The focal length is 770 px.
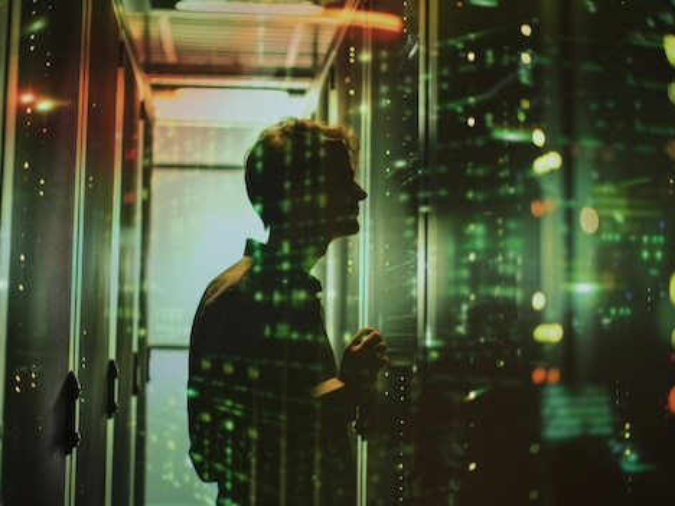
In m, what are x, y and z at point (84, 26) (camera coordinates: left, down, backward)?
(0.57, -0.51, -1.74)

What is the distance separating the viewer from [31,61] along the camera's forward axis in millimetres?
1460

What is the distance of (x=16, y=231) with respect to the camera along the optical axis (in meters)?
1.41

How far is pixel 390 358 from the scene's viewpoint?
59.8 inches

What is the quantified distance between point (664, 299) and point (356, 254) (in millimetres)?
1063

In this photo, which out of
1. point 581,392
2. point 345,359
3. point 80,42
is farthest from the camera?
point 80,42

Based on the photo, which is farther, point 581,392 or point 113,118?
point 113,118

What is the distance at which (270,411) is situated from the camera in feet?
4.78

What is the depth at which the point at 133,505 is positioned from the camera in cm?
330

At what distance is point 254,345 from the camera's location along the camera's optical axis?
1441 mm

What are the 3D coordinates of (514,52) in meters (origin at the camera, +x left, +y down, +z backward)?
(-0.28, -0.32, -1.23)

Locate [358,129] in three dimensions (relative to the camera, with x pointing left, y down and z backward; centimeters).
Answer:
(-6, -34, -210)

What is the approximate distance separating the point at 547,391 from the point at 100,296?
4.32 feet

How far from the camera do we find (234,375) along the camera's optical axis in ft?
4.71

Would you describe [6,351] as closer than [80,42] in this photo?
Yes

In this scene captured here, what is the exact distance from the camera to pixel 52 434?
1.61m

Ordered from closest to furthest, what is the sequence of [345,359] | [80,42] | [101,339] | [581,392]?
[581,392] → [345,359] → [80,42] → [101,339]

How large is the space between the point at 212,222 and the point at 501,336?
113 inches

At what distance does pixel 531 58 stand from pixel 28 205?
967 millimetres

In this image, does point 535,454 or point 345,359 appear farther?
point 345,359

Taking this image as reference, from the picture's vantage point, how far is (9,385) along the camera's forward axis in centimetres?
135

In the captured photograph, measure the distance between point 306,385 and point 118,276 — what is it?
126cm

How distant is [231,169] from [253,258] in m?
2.57
